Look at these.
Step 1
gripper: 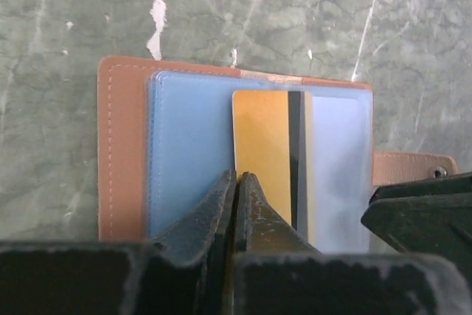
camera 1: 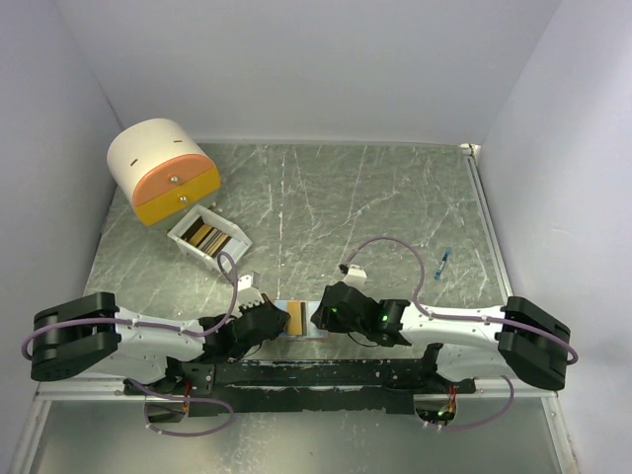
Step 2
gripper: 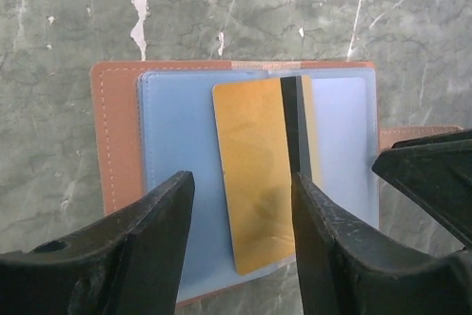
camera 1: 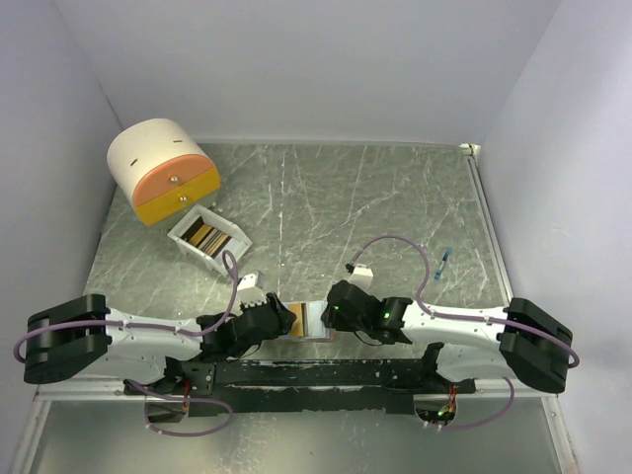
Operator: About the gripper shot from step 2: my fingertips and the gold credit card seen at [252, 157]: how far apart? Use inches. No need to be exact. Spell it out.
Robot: One inch.
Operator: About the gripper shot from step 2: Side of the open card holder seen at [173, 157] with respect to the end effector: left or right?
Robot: Left.
